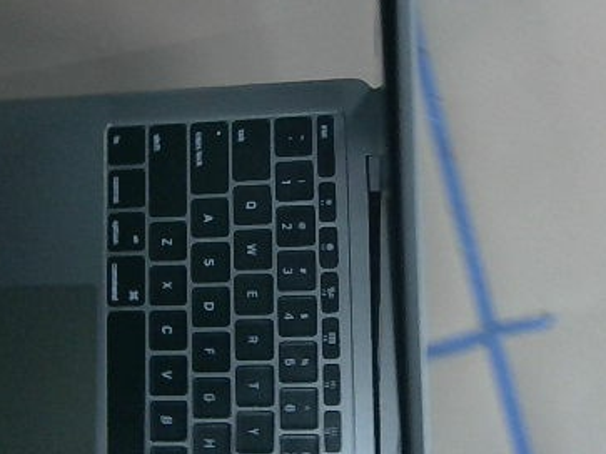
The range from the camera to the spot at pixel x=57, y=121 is 13.5 inches.
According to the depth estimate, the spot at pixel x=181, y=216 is 12.9 inches from the camera.
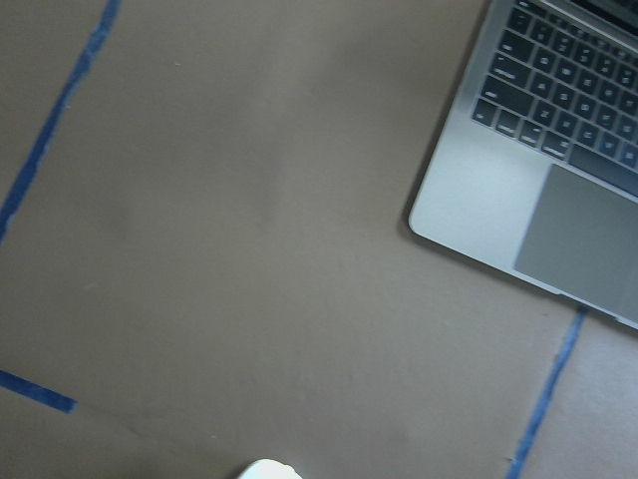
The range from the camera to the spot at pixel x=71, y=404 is 11.9 inches.
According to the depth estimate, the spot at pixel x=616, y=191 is 14.0 inches from the camera.
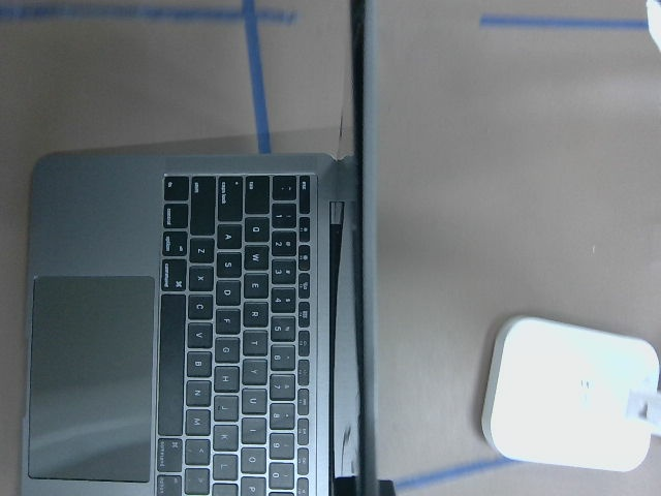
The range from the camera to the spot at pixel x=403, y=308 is 16.0 inches.
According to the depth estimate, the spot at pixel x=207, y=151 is 14.5 inches from the camera.
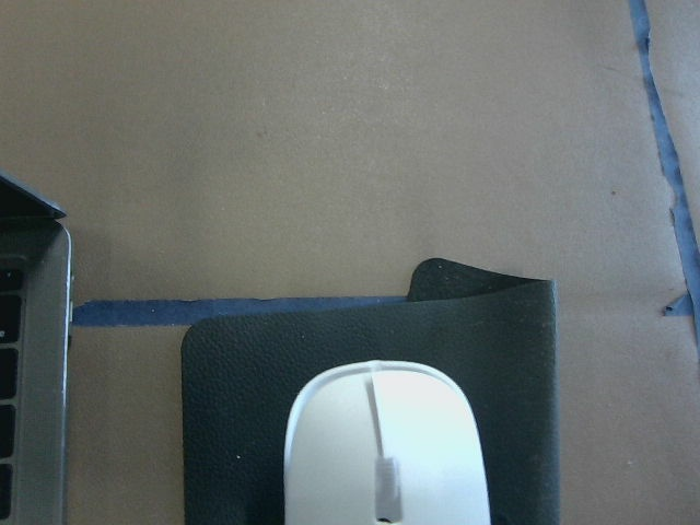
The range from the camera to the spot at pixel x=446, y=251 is 8.4 inches.
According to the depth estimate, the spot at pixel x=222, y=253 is 7.8 inches from the camera.
